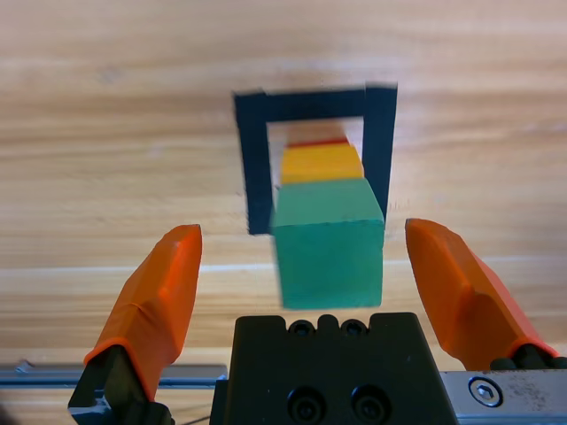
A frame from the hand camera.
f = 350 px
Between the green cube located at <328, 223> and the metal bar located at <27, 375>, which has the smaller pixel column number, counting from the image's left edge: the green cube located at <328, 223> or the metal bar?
The metal bar
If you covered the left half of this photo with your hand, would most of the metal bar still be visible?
No
